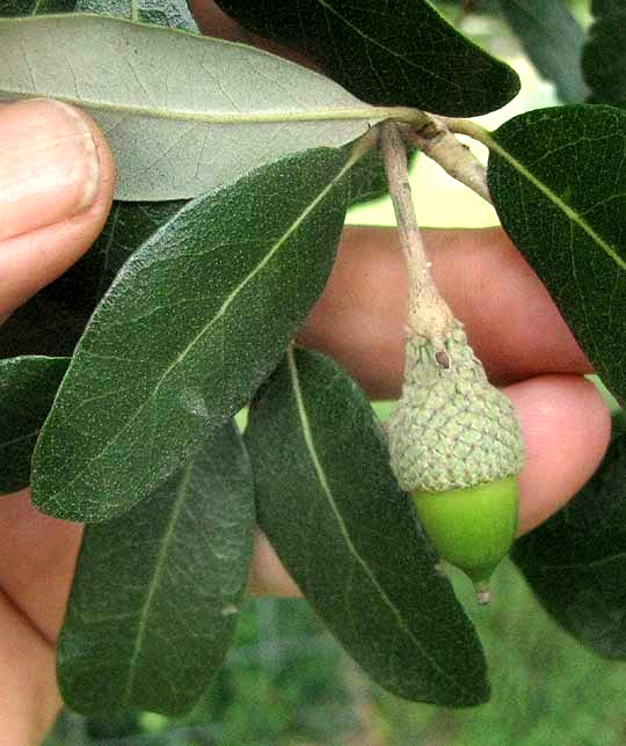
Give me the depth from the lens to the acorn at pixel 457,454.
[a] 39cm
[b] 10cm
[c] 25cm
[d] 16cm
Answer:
[d]
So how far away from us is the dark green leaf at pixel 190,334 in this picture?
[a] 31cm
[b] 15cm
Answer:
[b]
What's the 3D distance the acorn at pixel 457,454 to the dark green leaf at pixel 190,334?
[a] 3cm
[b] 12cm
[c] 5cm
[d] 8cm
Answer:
[a]
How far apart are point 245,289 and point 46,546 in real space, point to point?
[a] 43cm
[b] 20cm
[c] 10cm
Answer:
[c]
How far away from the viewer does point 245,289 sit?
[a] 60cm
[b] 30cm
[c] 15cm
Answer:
[c]
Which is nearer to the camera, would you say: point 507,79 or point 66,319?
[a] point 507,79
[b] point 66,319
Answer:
[a]
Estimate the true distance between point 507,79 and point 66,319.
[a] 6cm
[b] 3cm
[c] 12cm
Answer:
[a]
